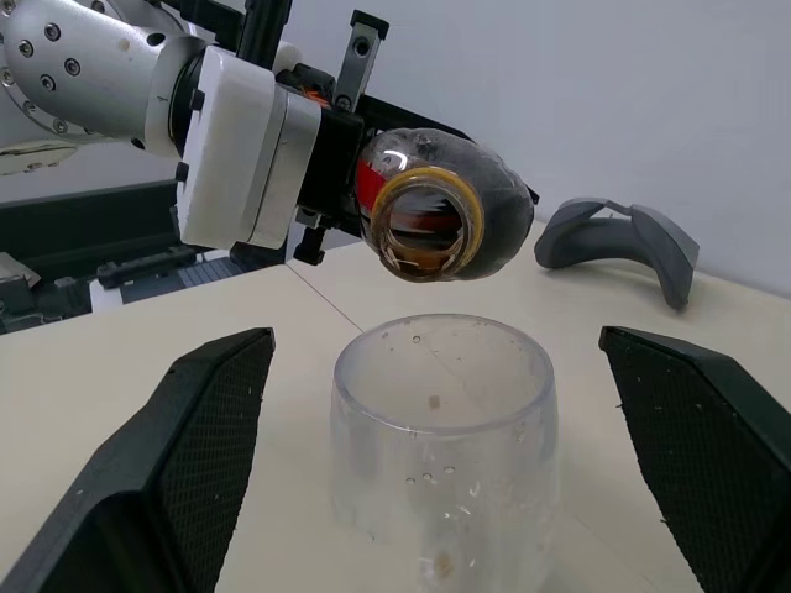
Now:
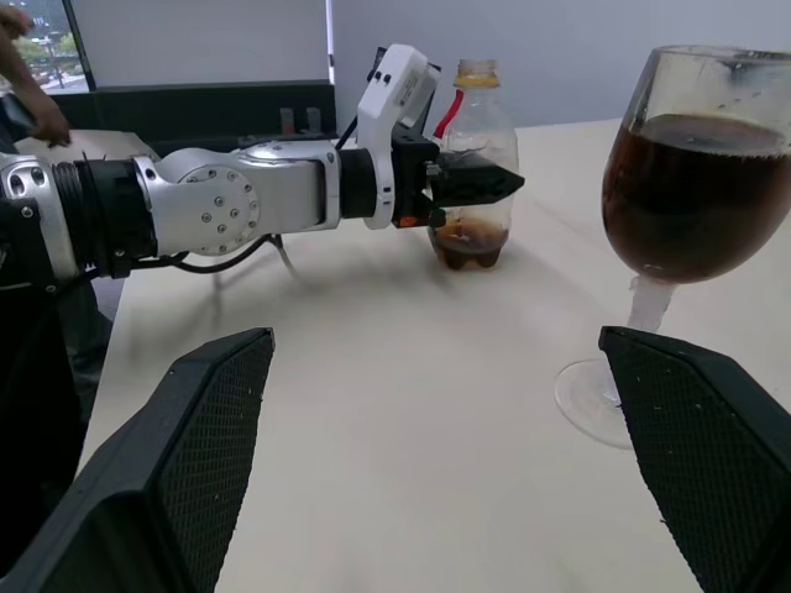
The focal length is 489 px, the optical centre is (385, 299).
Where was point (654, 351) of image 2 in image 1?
on the gripper
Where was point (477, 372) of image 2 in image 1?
out of view
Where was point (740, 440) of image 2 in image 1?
on the gripper
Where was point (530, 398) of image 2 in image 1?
out of view
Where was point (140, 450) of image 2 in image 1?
on the gripper
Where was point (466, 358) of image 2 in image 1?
out of view
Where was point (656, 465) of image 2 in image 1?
on the gripper
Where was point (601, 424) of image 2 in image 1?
out of view
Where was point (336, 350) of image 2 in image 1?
out of view
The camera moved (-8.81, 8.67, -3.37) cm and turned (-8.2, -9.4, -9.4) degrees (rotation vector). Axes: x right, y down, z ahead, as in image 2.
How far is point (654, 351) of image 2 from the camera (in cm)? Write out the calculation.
In image 1: it moves with the camera, so can't triangulate
Depth ~ 8.5 cm
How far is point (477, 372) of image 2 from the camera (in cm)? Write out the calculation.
In image 1: out of view, so can't triangulate
Depth ~ 29.6 cm
